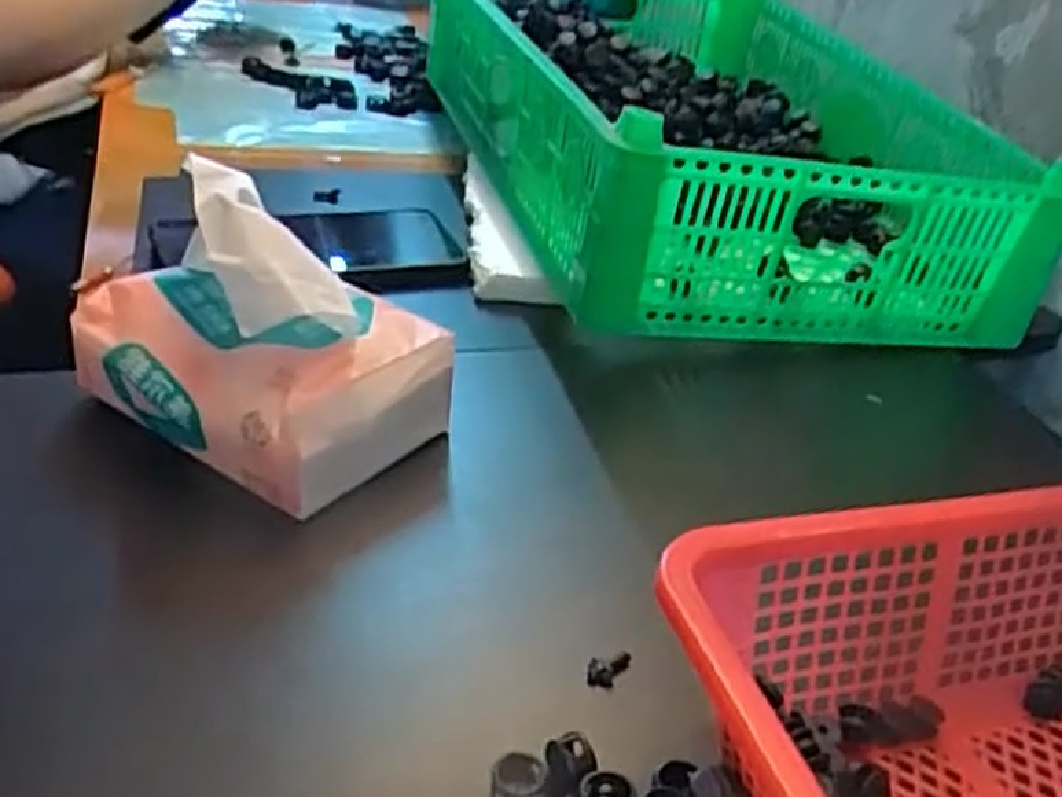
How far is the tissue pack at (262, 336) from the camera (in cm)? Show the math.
Endpoints: (102, 278), (364, 482)
Physical size ≈ 13.9 cm
Size in pixels = √((364 − 102)² + (482 − 278)²) = 332 px
Focal length ≈ 1040 px
Distance from the camera = focal length × physical size / size in pixels = 1040 × 13.9 / 332 = 43.5 cm
